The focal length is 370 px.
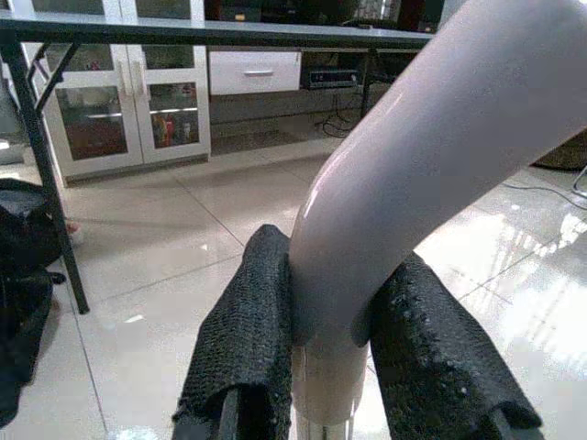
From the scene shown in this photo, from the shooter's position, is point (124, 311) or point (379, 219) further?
point (124, 311)

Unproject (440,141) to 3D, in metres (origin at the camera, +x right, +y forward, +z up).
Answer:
(0.023, 0.059, 0.012)

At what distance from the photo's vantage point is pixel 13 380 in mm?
721

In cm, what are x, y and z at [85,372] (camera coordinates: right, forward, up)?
(-45.1, 79.5, -33.9)

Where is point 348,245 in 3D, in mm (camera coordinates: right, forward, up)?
(9, 66, -5)

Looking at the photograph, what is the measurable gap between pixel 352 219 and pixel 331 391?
0.172 feet

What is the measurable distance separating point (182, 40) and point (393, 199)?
37.09 inches

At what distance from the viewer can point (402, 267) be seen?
0.075 meters

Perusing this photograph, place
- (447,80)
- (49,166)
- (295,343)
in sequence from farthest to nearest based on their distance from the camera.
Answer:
(49,166) > (295,343) > (447,80)

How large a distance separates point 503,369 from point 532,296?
4.101 feet

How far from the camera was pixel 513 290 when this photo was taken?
43.79 inches

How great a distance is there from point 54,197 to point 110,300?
1.045 feet

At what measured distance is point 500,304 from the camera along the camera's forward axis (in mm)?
1049

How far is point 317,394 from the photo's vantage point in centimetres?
9.3

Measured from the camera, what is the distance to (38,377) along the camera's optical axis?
78.1cm

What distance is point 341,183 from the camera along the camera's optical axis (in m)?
0.065

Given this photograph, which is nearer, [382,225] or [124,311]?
[382,225]

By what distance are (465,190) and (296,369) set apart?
0.054m

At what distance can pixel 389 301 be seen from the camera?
7.2cm

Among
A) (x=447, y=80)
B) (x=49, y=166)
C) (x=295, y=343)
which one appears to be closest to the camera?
(x=447, y=80)

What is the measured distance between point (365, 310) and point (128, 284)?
1.082 m

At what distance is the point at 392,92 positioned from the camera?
0.213 ft

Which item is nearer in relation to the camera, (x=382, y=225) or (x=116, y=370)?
(x=382, y=225)
